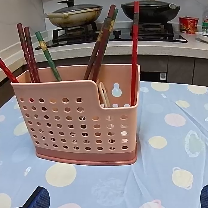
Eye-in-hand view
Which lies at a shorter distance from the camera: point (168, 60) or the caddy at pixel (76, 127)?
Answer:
caddy at pixel (76, 127)
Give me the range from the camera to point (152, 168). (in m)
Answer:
0.272
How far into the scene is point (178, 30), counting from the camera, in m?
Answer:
1.104
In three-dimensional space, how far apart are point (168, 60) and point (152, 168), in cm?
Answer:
59.0
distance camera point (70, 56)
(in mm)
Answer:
798
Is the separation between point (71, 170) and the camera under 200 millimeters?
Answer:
Nope.
